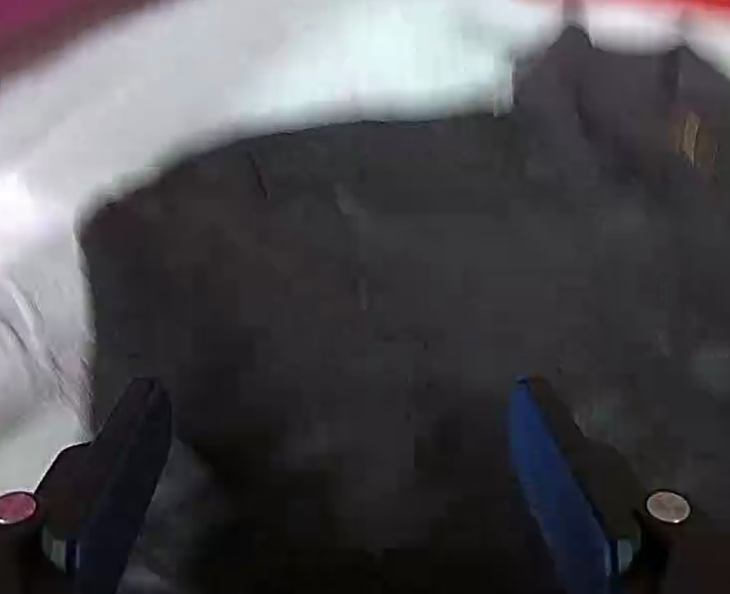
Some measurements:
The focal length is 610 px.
The spot at pixel <425, 539> is at a depth of 5.8 inches.
Out of the spot at pixel <531, 529> and the spot at pixel <695, 235>, the one further from the camera is the spot at pixel <695, 235>.
The spot at pixel <236, 350> and the spot at pixel <695, 235> are 7.2 inches apart.
In camera coordinates, the spot at pixel <478, 215> has a depth of 8.7 inches.
The camera's distance to the spot at pixel <236, 350> comes out to 6.9 inches.
